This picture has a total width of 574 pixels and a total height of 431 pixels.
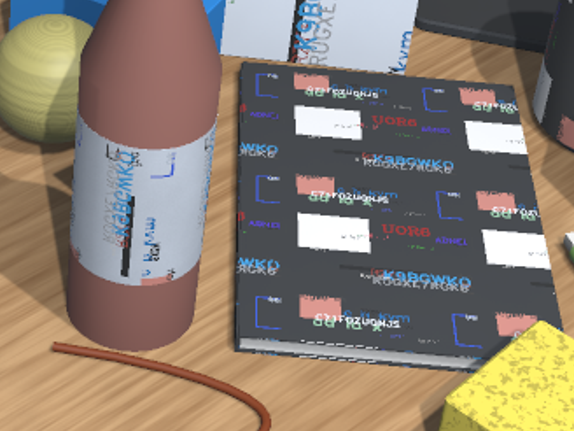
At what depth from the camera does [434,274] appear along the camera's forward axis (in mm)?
840

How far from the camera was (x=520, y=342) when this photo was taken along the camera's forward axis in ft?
2.52

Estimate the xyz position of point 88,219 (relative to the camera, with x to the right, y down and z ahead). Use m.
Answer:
(-0.086, 0.002, 0.750)

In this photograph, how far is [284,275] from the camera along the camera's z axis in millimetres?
826

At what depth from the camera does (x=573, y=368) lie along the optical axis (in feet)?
2.49

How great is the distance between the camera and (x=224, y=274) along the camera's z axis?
2.746ft

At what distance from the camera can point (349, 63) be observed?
98.3 cm

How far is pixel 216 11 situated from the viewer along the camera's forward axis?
915mm

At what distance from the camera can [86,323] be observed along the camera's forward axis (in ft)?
2.58

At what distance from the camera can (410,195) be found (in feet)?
2.91

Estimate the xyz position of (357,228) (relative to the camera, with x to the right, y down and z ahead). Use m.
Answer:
(0.035, 0.006, 0.860)
